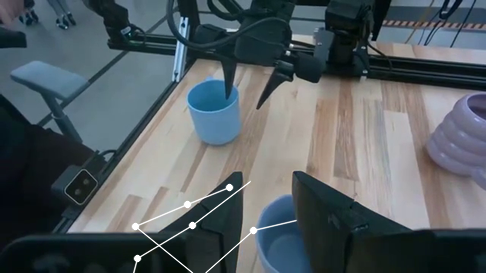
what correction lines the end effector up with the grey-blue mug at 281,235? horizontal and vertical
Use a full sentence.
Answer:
In the plane normal to the approach direction, the tool must move to align with the grey-blue mug at 281,235 by 3.8 centimeters to the right and 17.9 centimeters down.
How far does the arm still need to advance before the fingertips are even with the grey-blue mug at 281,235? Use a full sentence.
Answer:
Along where the gripper points, the separation between its tips and the grey-blue mug at 281,235 is 16.4 centimeters.
